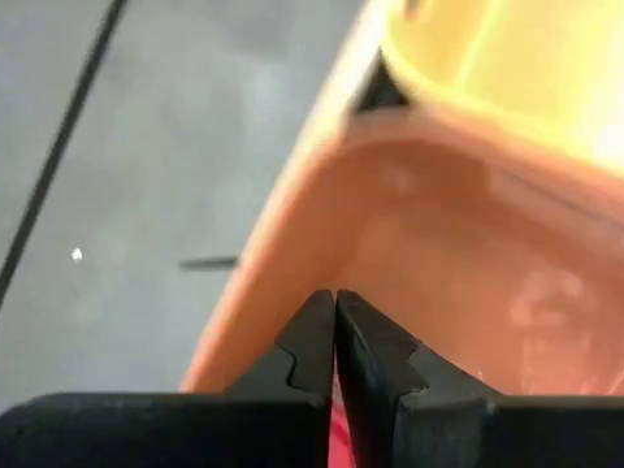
(1) I'm trying to figure out if the spot at (92, 26) or the spot at (424, 272) is closer to the camera. Which?
Solution: the spot at (424, 272)
(2) If I'm looking through this camera, how far away is the spot at (173, 174), in feet? No need to be exact.
Solution: 4 ft
(3) Give me the range from the camera to the spot at (59, 354). Report lengths in feet. No need to be exact.
Solution: 5 ft
(4) how much deeper in the frame is the spot at (282, 157) than the spot at (616, 291)
Report lengths in feet. No need to be exact.
Solution: 3 ft
(5) Report the depth value at the spot at (78, 317). Report lengths in feet. No need to be exact.
Solution: 5 ft
(6) Work out how far the spot at (78, 317) is from the spot at (424, 272). Report lengths in feet. No need to be exact.
Solution: 5 ft
(7) Can you measure the spot at (616, 291) to the spot at (173, 174), in feet? No need to be exact.
Solution: 4 ft
